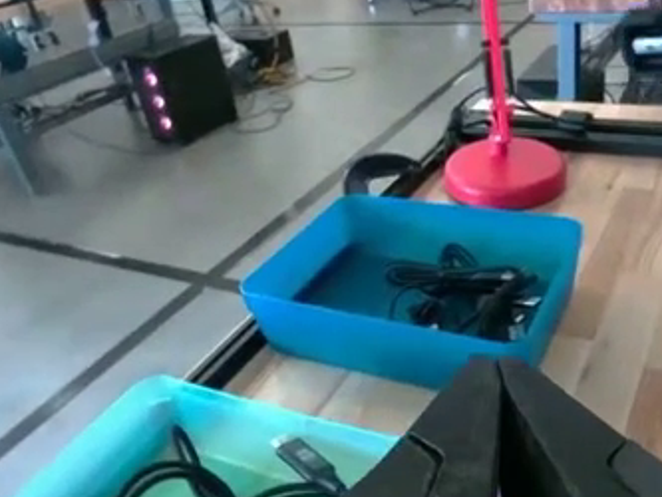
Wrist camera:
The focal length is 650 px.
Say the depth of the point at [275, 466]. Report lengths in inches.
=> 17.7 in
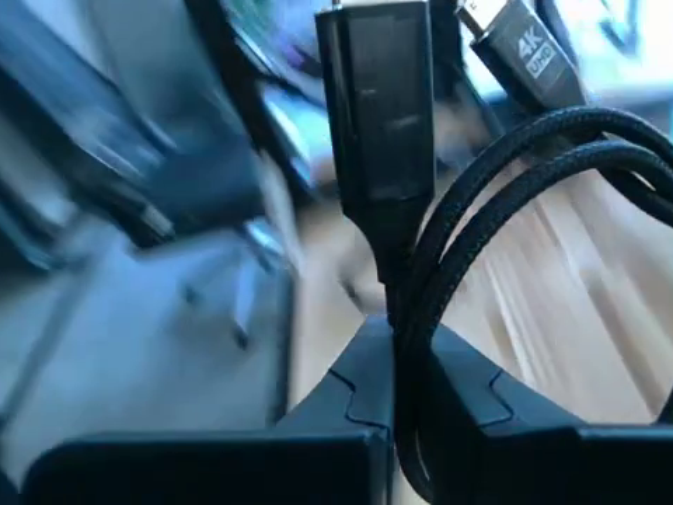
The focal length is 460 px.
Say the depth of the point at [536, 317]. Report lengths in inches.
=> 17.7 in
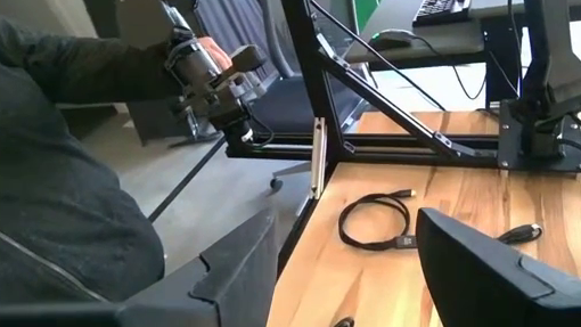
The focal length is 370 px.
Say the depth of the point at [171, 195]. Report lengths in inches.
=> 96.1 in
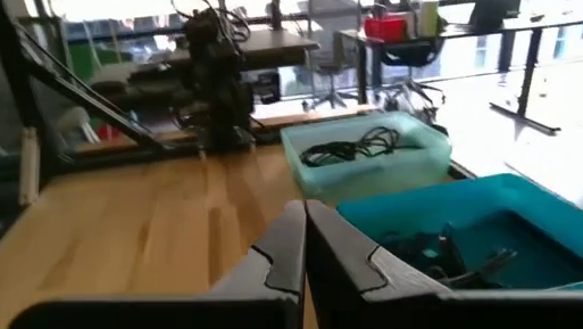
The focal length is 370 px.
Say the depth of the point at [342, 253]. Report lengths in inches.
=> 2.9 in
